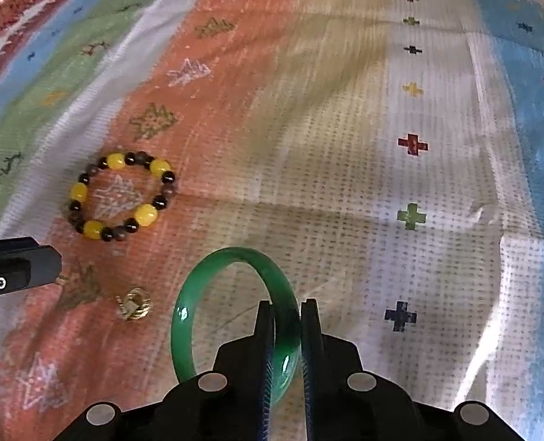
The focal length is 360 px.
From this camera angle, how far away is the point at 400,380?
15.4cm

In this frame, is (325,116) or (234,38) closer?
(325,116)

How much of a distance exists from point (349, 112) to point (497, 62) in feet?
0.551

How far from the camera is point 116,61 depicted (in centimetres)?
31.7

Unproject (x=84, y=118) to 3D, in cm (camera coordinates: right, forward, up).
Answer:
(-16.5, 27.9, 9.0)

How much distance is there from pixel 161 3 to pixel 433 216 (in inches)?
15.31

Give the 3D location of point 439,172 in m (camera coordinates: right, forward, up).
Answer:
(0.103, 0.207, 0.030)

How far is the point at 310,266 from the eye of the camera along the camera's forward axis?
0.190m

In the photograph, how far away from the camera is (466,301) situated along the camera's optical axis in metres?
0.166

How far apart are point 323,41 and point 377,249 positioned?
0.201 metres

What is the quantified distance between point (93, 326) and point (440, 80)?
0.302 meters

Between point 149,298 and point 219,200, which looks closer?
point 149,298

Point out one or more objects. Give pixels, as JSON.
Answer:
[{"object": "green bangle", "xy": [228, 257]}]

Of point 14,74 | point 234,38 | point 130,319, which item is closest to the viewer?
point 130,319

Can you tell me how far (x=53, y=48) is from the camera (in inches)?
14.35

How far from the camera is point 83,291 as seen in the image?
0.200 meters

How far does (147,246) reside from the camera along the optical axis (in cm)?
21.1

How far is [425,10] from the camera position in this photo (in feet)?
1.013
